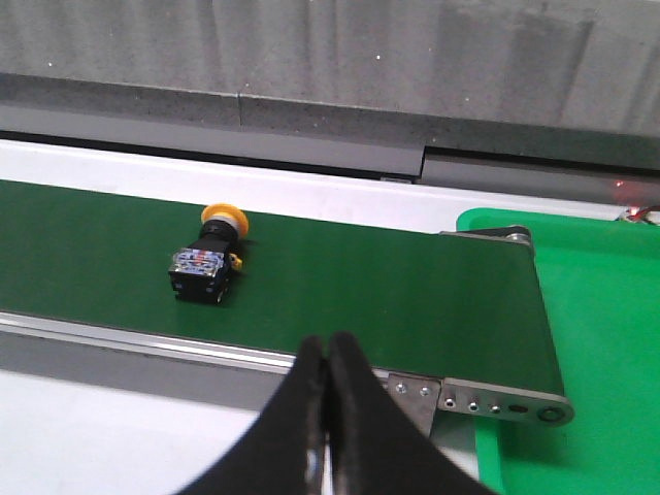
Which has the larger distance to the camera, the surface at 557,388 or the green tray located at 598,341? green tray located at 598,341
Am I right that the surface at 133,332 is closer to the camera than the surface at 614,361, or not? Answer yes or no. Yes.
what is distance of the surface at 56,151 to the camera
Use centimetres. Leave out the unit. 66.2
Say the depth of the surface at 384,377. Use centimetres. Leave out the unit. 33.1
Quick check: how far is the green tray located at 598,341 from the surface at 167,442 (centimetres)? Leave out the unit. 35.6
